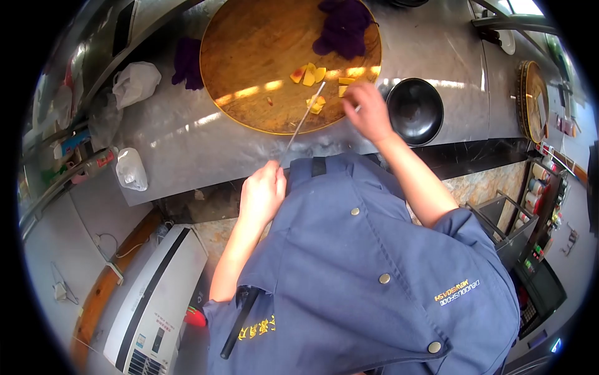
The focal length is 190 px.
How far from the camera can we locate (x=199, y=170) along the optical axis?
59.6 centimetres

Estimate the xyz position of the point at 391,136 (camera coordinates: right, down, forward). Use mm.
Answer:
(169, -113, 367)

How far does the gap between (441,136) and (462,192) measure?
64.39 inches

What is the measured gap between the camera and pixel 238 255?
330mm

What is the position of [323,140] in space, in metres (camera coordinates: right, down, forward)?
(0.036, -0.152, 0.568)

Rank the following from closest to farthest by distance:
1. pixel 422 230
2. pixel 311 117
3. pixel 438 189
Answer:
pixel 422 230
pixel 438 189
pixel 311 117

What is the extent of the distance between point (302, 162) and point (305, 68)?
9.52 inches

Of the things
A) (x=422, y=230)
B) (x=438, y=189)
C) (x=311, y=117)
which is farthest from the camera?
(x=311, y=117)

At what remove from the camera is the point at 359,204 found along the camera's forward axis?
0.268 meters

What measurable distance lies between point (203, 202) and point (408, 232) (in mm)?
1847

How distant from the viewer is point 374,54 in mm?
376

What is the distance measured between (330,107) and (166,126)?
22.61 inches

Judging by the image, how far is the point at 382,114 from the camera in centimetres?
35.0

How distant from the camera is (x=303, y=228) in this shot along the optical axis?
0.965ft

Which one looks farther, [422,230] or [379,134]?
[379,134]

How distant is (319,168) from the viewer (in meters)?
0.432

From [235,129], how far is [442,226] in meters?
0.586

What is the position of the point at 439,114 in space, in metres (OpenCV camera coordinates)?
(0.408, -0.240, 0.478)

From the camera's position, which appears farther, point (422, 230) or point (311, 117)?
point (311, 117)

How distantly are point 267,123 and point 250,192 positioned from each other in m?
0.215

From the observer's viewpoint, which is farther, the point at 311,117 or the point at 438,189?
the point at 311,117

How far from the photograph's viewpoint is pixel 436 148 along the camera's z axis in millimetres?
1405

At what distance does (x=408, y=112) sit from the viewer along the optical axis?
508 millimetres
